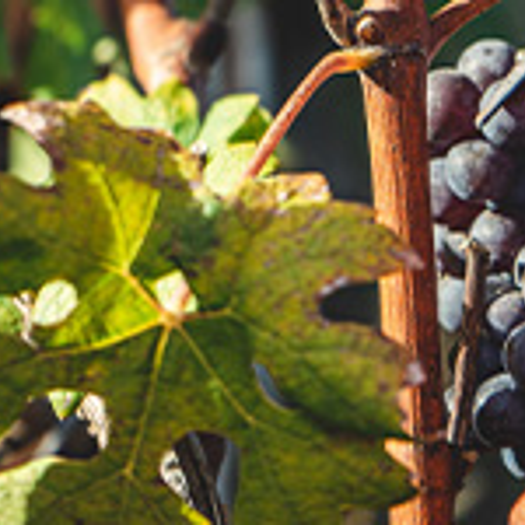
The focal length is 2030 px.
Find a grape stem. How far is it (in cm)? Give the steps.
Pixel: (306, 92)
Edge pixels: (243, 173), (362, 47)
Size in the image = √((362 − 243)² + (173 − 47)²) = 173 px
Physical size ≈ 3.3 cm
Distance from the camera = focal length × physical size / size in the image = 2030 × 3.3 / 173 = 38.7 cm
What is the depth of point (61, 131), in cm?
37.3
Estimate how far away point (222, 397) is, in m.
0.380
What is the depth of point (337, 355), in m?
0.371
